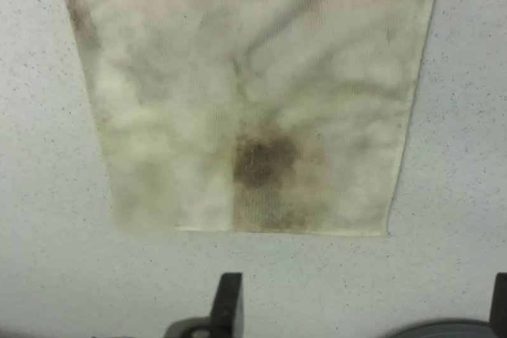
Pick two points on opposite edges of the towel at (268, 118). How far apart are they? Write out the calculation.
Real size ≈ 29.5 cm
Edge pixels: (93, 118), (410, 118)
Apparent size = 410 - 93 = 317 px
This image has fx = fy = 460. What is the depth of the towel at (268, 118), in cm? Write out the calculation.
Depth = focal length · real size / apparent size = 460 · 29.5 / 317 = 42.8 cm
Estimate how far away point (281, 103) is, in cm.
41.6
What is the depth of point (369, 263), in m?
0.528
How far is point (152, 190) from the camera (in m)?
0.488
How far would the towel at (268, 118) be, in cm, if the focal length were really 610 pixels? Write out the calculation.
Depth = focal length · real size / apparent size = 610 · 29.5 / 317 = 56.8 cm
